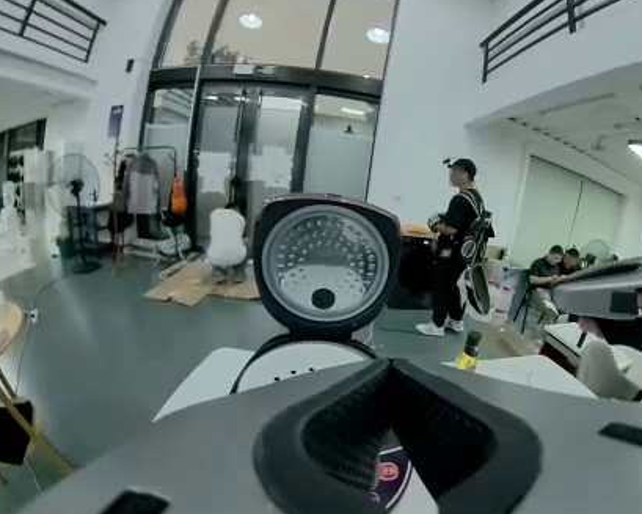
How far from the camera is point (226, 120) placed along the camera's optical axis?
2.984 m

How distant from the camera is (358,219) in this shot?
15.55 inches

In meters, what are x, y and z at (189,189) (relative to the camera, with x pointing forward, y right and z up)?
(3.250, -1.885, 0.906)

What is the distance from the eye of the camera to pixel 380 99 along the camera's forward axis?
2.698 m

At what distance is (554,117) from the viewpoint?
166.3cm

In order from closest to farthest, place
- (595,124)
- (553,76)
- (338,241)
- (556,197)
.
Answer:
(338,241) → (553,76) → (595,124) → (556,197)

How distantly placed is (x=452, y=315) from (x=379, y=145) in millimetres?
2207

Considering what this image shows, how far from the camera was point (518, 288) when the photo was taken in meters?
2.466

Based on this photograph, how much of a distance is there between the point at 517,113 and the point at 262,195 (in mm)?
3269

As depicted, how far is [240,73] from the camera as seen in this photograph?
8.913 ft

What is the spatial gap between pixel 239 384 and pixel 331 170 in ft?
10.049

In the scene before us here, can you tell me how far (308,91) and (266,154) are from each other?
3.288 feet

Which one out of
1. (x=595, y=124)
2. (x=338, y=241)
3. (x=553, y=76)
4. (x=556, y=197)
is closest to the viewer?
(x=338, y=241)

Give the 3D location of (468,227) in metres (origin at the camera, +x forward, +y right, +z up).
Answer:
(1.610, 1.147, 0.233)

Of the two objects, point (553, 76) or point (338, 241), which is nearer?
point (338, 241)

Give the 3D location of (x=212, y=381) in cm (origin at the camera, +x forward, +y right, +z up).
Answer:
(56.2, -27.8, -30.1)

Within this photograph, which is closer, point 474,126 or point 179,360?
point 179,360

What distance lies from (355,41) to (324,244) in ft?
11.840

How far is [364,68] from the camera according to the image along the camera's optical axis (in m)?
2.638

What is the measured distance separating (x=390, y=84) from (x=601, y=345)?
10.859ft

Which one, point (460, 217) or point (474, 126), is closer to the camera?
point (460, 217)

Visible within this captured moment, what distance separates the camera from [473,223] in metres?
1.570

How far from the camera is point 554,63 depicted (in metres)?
0.918
